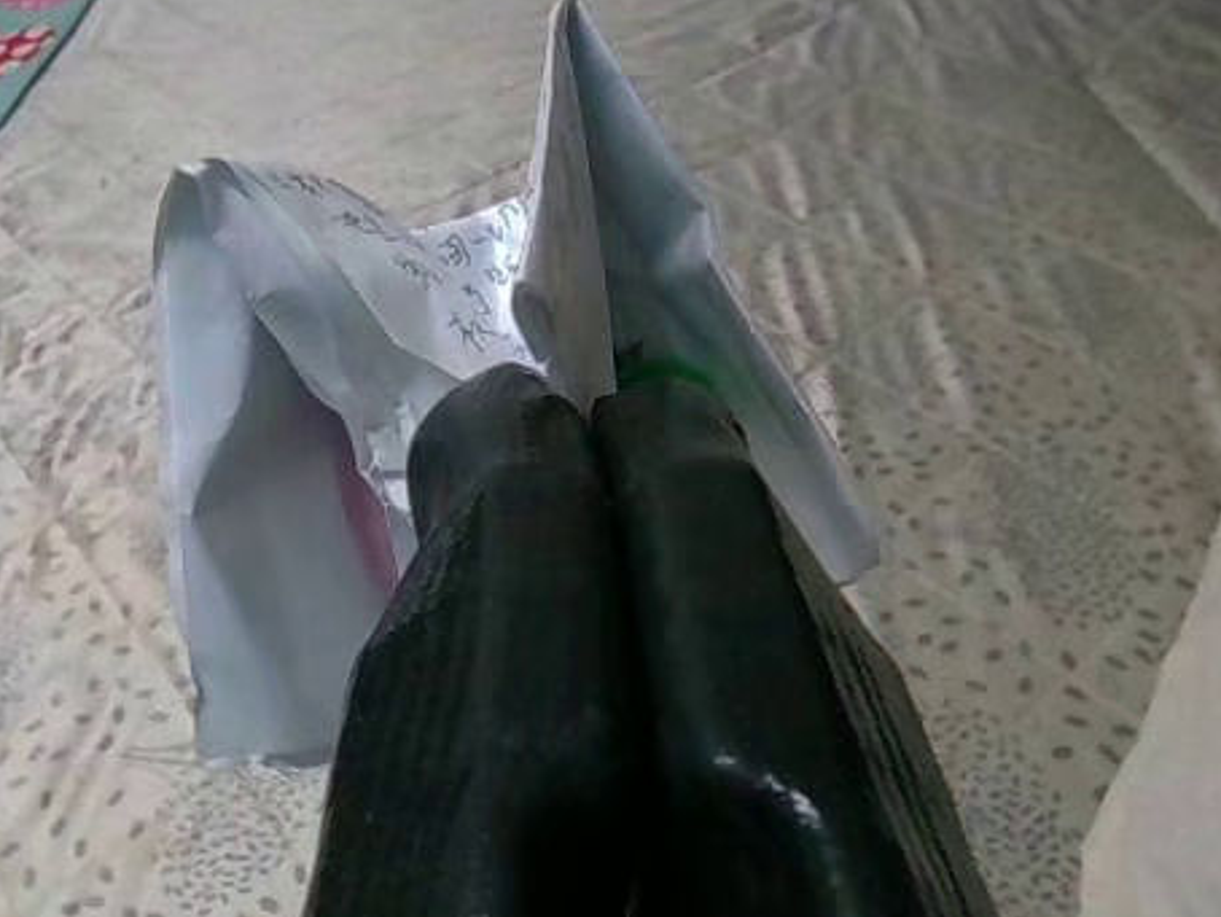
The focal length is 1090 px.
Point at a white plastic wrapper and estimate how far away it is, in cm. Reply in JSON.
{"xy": [321, 321], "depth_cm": 11.9}
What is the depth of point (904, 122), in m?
0.809
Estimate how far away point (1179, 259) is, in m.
0.675
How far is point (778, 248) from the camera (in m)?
0.711
